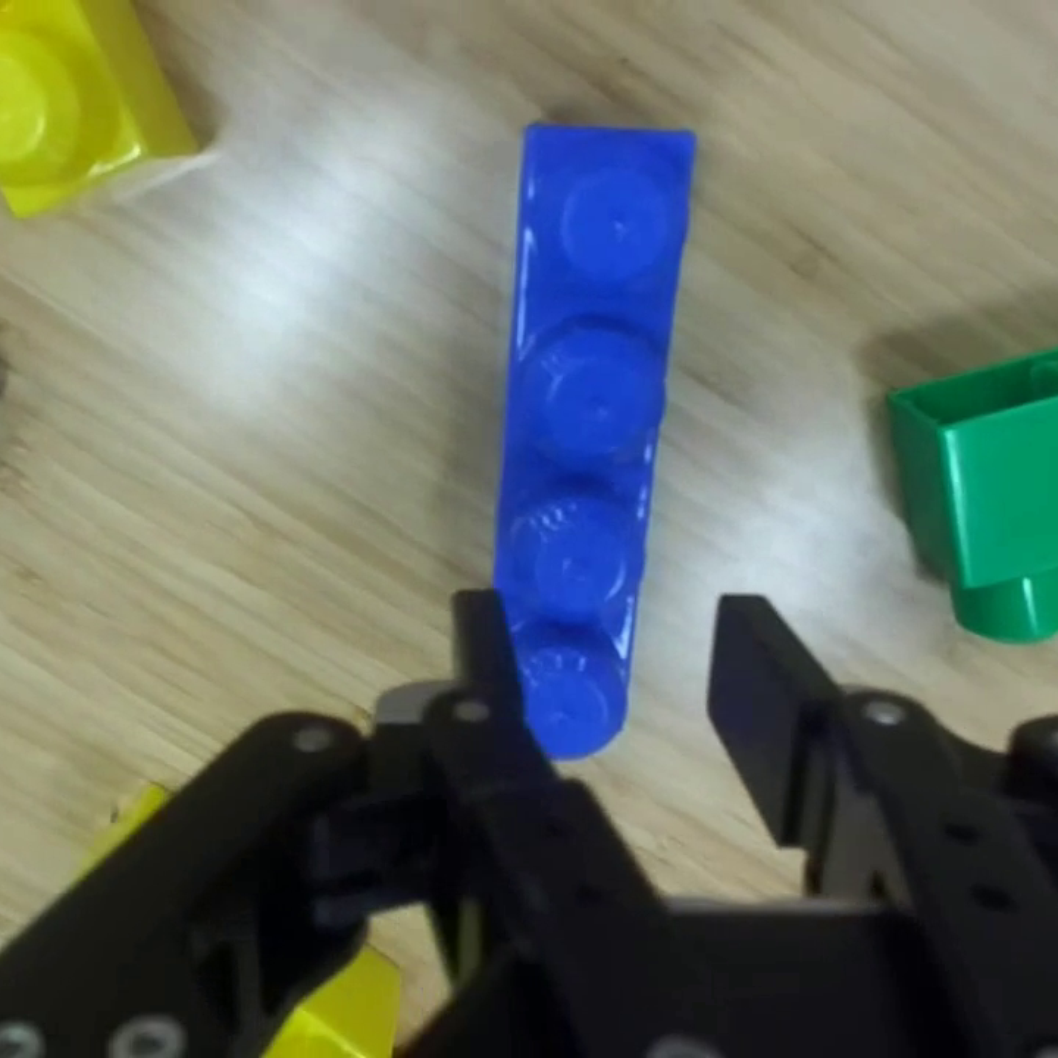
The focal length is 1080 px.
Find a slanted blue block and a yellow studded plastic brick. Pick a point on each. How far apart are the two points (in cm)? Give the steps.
Slanted blue block: pixel (603, 174), depth ≈ 18.4 cm
Yellow studded plastic brick: pixel (60, 112), depth ≈ 19.1 cm
Offset in the image plane ≈ 9.6 cm
Depth offset = 19.1 - 18.4 = 0.7 cm
Straight-line distance = sqrt(offset in the image plane^2 + depth offset^2) = sqrt(9.6^2 + 0.7^2) = 9.6 cm
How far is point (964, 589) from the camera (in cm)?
24.0
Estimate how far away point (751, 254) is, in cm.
24.1
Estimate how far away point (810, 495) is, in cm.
26.0
